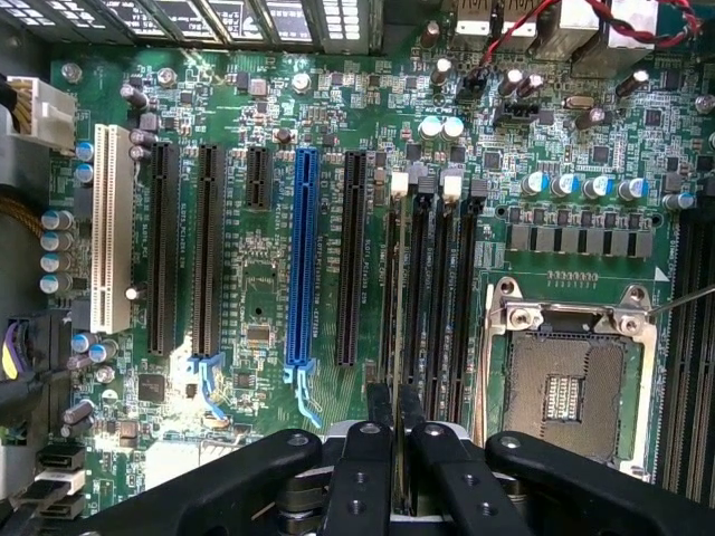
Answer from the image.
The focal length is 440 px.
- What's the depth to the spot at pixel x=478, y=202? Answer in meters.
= 0.170
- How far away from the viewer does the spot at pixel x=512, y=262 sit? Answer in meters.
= 0.187
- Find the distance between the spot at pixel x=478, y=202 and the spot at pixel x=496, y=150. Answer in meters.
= 0.031
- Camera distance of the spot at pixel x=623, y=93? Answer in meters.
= 0.179
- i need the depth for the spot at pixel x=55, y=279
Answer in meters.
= 0.183
